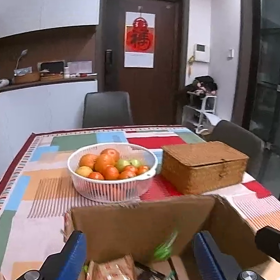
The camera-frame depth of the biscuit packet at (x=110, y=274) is 10.5 inches.
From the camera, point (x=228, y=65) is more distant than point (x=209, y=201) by 64.3 inches.
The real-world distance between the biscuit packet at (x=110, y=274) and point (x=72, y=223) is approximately 3.8 inches.
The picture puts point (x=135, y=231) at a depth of 11.9 inches.
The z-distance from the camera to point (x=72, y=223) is 10.3 inches.
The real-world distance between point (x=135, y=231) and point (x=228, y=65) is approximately 82.0 inches.
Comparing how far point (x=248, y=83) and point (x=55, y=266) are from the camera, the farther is point (x=248, y=83).
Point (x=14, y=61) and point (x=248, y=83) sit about 90.2 inches from each other.
